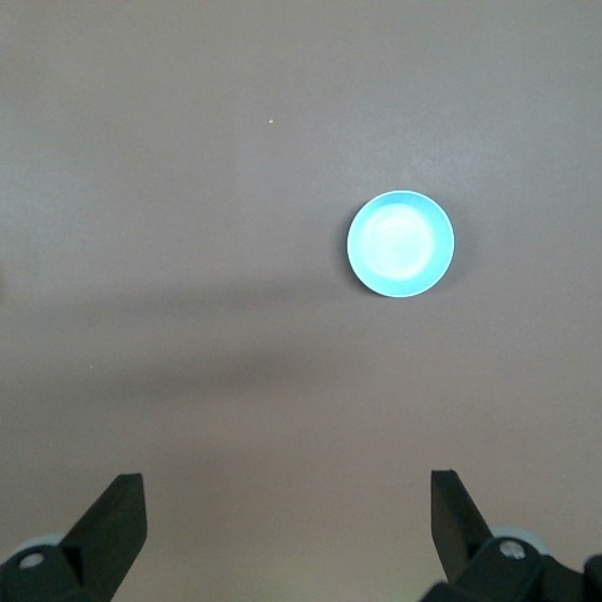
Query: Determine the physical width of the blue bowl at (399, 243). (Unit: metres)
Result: 0.124 m
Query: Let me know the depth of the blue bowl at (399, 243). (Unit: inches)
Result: 22.7 in
